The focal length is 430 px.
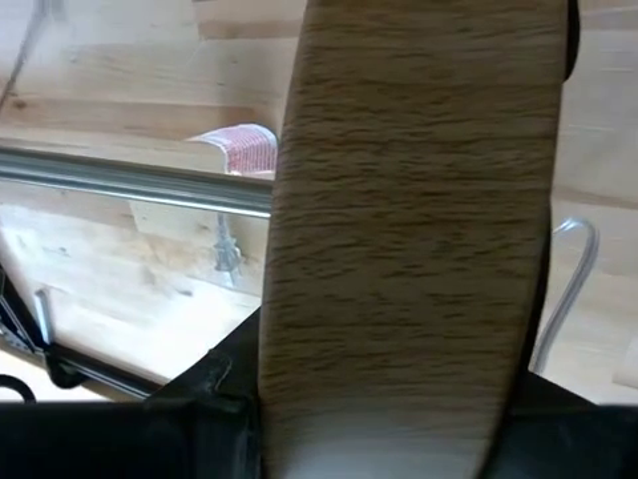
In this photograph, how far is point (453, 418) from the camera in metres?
0.065

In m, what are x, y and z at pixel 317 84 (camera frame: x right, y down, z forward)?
(0.000, -0.023, 0.064)

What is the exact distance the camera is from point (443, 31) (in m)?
0.063

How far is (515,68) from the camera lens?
63mm

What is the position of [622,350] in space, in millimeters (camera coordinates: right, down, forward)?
(204, 75, 291)

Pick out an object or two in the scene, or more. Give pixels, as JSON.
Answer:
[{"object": "metal stem", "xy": [117, 178]}]

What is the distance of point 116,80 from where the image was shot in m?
0.336

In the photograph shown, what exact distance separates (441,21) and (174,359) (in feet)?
1.834

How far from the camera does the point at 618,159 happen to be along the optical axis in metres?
0.231

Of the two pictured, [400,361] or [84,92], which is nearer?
[400,361]

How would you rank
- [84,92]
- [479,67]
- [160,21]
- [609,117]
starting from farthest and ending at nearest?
1. [84,92]
2. [160,21]
3. [609,117]
4. [479,67]

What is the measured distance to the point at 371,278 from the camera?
63mm

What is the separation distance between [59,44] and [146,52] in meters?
0.092

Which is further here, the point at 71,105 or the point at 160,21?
the point at 71,105

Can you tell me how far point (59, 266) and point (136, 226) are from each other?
0.642 ft

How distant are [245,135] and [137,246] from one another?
0.681 feet

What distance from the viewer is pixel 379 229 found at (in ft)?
0.207

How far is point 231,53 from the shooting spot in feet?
0.935
